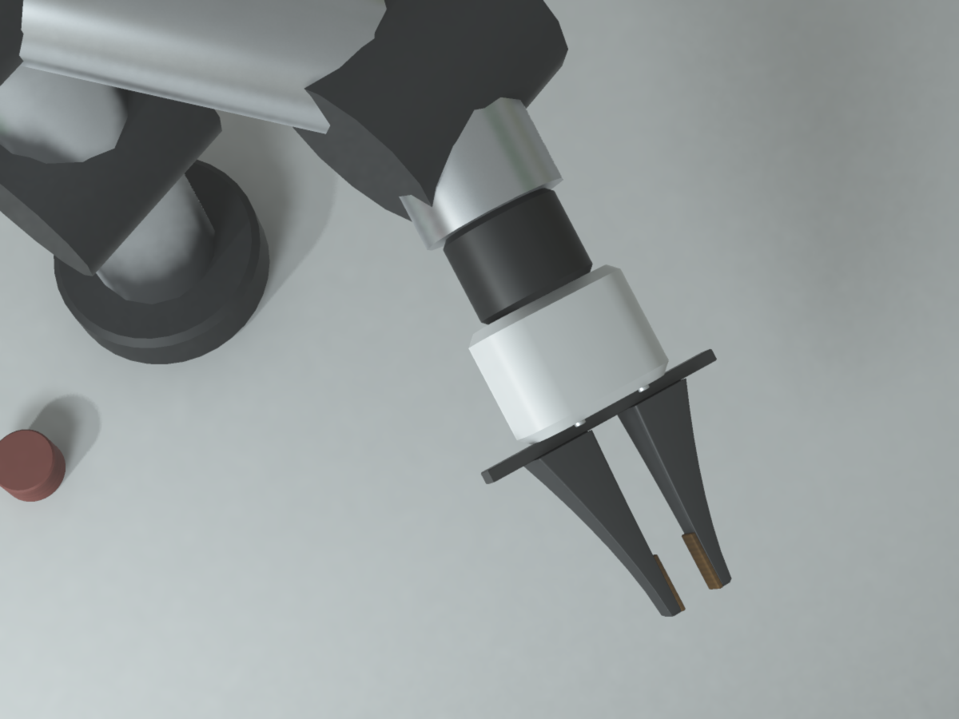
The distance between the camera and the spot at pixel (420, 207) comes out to 29.4 inches.
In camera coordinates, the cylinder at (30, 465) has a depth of 36.8 inches.
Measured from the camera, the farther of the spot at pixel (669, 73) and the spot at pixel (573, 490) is the spot at pixel (669, 73).
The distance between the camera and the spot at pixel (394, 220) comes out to 38.9 inches.
